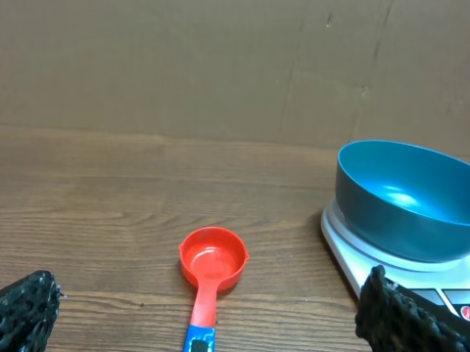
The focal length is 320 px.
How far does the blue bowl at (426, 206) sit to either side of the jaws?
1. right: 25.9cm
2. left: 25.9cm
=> 1. right: 25.9cm
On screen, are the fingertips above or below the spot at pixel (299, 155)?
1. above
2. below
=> 2. below
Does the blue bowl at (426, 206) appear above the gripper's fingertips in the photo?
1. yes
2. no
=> 1. yes
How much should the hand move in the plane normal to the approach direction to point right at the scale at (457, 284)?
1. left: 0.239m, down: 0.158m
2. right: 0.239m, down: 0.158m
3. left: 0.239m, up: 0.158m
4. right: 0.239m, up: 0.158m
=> 2. right: 0.239m, down: 0.158m
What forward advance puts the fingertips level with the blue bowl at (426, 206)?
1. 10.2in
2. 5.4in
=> 1. 10.2in
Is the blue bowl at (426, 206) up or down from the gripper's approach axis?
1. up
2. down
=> 2. down
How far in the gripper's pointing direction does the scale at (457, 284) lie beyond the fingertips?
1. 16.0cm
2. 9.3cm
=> 1. 16.0cm
